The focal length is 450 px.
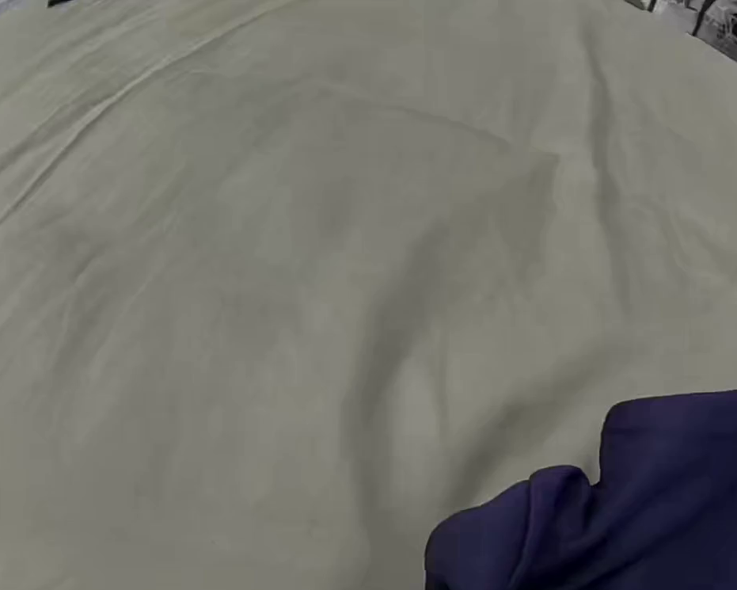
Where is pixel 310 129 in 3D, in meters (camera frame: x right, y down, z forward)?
(-0.029, -0.075, 0.201)

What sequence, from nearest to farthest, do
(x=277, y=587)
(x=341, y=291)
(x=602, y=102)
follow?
1. (x=277, y=587)
2. (x=341, y=291)
3. (x=602, y=102)

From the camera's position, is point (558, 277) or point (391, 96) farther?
point (391, 96)

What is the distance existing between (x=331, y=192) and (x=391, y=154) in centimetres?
3.6

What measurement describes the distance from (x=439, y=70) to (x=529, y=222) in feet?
0.457

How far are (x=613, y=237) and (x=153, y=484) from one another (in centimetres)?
18.7

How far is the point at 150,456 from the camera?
0.107 metres

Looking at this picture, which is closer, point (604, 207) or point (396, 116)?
point (604, 207)

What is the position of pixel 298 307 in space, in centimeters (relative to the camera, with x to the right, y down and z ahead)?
(-2.1, 0.3, 13.8)

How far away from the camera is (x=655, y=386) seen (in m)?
0.126

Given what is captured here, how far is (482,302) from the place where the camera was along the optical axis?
0.468ft

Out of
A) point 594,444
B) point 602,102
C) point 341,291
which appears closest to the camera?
point 594,444

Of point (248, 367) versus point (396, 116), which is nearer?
point (248, 367)

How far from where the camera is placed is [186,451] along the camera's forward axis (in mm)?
109

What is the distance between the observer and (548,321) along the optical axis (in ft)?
0.459

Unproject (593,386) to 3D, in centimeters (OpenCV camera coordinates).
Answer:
(6.9, 2.7, 12.5)

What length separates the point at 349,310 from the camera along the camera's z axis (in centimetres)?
13.8

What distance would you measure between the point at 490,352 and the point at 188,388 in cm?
8.8

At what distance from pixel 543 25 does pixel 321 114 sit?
28.7 cm

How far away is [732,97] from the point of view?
0.380 meters

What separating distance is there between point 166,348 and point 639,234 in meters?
0.189

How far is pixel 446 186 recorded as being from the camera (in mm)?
179

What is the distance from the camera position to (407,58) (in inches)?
10.34
